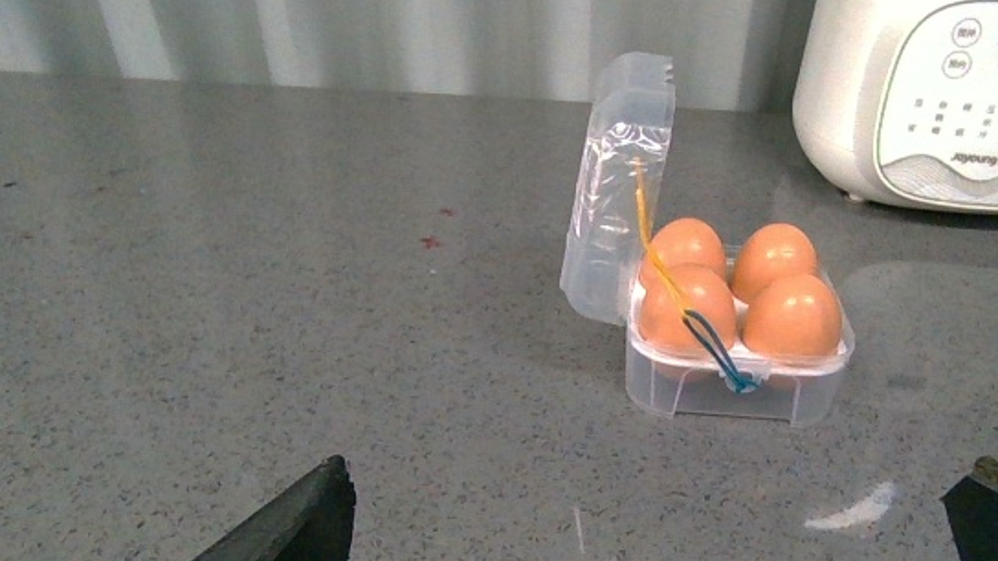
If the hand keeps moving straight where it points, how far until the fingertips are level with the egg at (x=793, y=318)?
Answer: About 19.2cm
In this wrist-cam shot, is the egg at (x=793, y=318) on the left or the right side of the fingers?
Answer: Right
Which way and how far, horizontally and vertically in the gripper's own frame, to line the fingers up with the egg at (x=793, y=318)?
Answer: Right by 7.9cm, down by 8.0cm
